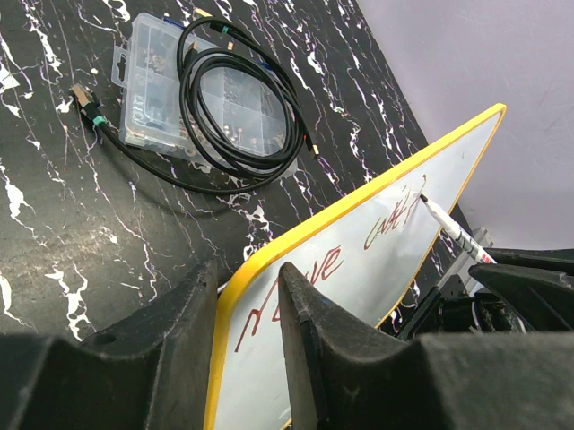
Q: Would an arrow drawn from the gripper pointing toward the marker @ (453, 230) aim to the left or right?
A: Right
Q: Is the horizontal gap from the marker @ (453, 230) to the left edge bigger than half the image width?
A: Yes
